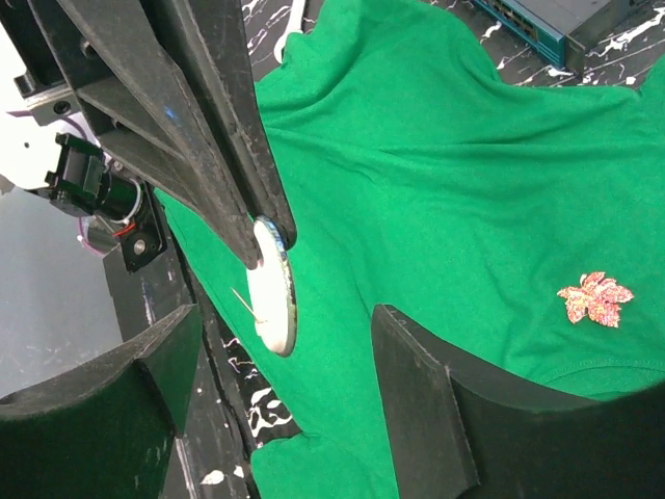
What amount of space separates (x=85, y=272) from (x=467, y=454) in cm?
67.4

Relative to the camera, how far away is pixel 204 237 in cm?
53.5

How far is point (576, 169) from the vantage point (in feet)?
1.238

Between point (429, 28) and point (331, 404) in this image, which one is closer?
point (331, 404)

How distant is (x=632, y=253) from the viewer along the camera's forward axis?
0.346 meters

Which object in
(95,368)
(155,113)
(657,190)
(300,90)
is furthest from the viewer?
(300,90)

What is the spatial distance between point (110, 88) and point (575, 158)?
359 millimetres

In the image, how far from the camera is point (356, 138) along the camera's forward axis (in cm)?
47.3

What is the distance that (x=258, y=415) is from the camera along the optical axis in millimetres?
449

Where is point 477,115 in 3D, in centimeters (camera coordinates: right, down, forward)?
(13.0, -12.1, 42.1)

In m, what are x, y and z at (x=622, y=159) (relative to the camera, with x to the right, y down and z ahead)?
(0.222, -0.069, 0.365)

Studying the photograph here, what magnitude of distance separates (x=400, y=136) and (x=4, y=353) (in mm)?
692

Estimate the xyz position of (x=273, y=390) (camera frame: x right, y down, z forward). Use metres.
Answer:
(-0.060, 0.141, 0.447)

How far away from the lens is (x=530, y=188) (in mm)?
389

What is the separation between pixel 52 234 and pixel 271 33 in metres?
0.468

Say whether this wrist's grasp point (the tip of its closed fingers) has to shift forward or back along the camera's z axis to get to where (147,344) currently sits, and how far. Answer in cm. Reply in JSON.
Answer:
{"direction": "back", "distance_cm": 4.6}

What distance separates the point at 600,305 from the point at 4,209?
3.023ft

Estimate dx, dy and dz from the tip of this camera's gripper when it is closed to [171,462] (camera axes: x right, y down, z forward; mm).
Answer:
(-24, 32, -41)

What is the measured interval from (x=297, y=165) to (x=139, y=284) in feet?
0.868

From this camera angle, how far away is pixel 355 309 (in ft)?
1.405

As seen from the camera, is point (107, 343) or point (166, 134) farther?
point (107, 343)

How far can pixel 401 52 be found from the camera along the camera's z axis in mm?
474

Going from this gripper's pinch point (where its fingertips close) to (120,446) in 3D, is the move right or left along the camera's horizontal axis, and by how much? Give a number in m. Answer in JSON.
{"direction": "left", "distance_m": 0.021}

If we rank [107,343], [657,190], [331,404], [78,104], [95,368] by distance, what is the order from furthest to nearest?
[107,343], [331,404], [657,190], [78,104], [95,368]

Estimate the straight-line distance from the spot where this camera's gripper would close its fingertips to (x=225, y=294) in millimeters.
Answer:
368

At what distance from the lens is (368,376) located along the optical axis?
40.6cm

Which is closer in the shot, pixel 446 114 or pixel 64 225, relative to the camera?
pixel 446 114
